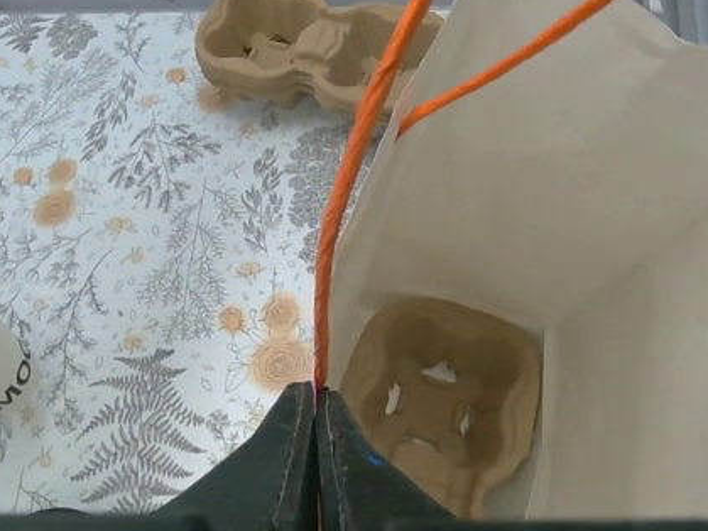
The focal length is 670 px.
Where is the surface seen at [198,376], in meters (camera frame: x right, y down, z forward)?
(-0.118, 0.084, 0.491)

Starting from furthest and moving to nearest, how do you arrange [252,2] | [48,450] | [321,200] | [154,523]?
1. [252,2]
2. [321,200]
3. [48,450]
4. [154,523]

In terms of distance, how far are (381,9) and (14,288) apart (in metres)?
0.387

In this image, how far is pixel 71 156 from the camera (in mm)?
614

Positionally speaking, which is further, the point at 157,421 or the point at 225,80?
the point at 225,80

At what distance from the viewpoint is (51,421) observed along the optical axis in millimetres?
485

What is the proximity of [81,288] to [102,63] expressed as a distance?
257 mm

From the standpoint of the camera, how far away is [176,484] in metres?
0.452

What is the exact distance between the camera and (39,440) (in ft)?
1.567

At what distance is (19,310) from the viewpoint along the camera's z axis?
0.537 meters

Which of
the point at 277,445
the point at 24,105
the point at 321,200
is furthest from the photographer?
the point at 24,105

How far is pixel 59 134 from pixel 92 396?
0.275 metres

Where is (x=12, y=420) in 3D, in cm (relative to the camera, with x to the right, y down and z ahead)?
(-26.3, 11.9, 48.8)

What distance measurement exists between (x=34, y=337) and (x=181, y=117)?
24.0cm

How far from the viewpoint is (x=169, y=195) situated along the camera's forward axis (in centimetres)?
57.8

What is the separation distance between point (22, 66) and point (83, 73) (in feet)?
0.242

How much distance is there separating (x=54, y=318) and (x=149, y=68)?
0.895 feet

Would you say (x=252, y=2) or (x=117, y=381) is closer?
(x=117, y=381)

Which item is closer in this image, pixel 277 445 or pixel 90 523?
pixel 90 523

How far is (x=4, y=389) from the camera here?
463 millimetres

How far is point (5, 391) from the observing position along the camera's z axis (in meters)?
0.466

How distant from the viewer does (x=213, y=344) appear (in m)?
0.503

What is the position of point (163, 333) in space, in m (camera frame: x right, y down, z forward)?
(-0.150, 0.054, 0.512)
